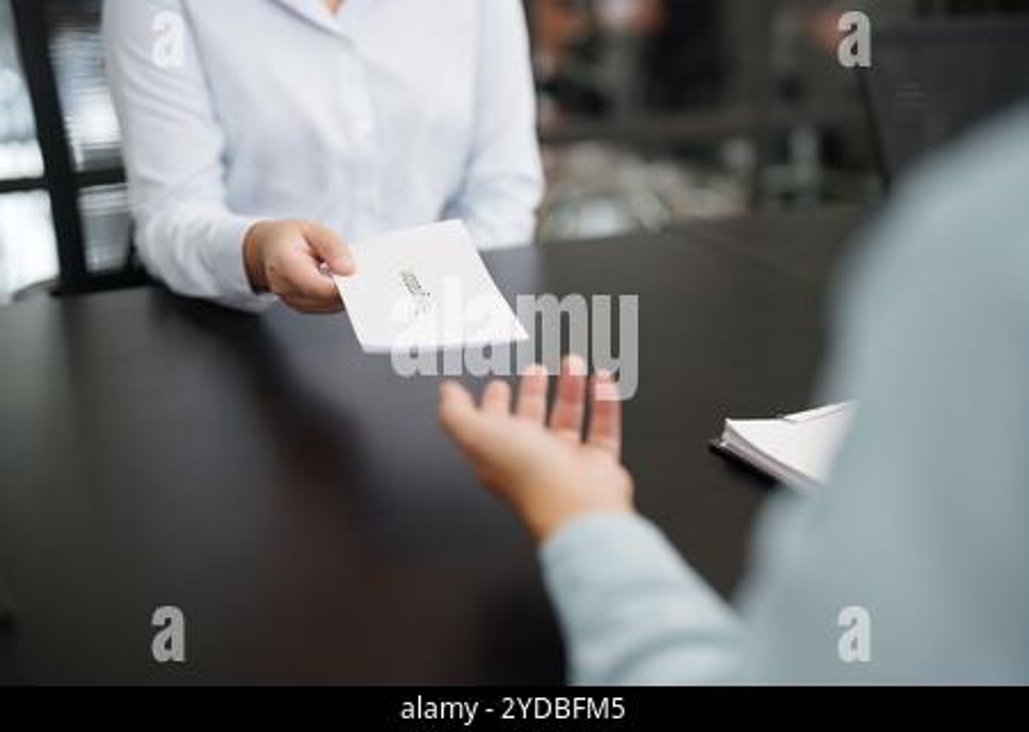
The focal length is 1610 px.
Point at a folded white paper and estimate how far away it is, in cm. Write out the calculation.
Pixel: (426, 293)
Edge pixels: (337, 277), (517, 319)
Size in pixels = √((517 - 337)² + (319 - 277)²) = 185 px
True size ≈ 15.0 cm
Distance = focal length · true size / size in pixels = 1610 · 15.0 / 185 = 130.5 cm
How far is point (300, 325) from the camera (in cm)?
149.8
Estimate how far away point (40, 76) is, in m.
1.756
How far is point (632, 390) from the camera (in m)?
1.309
